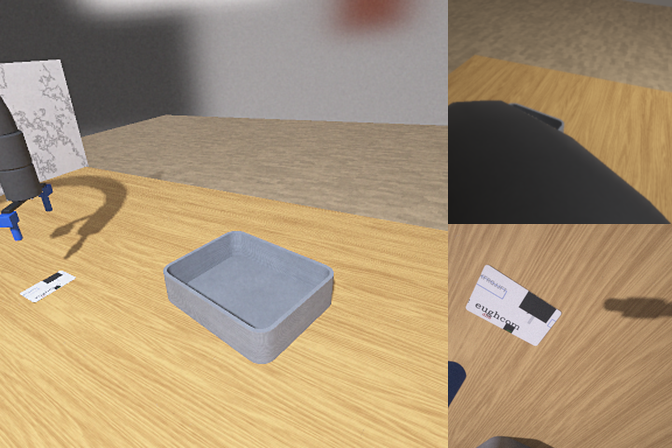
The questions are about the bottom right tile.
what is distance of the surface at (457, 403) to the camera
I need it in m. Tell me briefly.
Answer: 0.258 m.
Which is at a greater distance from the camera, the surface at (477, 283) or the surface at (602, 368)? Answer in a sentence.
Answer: The surface at (602, 368) is the more distant one.
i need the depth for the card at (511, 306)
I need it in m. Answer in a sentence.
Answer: It's 0.181 m away.
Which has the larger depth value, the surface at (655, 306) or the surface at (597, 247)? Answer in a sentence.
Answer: The surface at (655, 306) is the farther one.
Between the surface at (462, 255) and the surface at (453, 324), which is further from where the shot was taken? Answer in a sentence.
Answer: I think the surface at (453, 324).
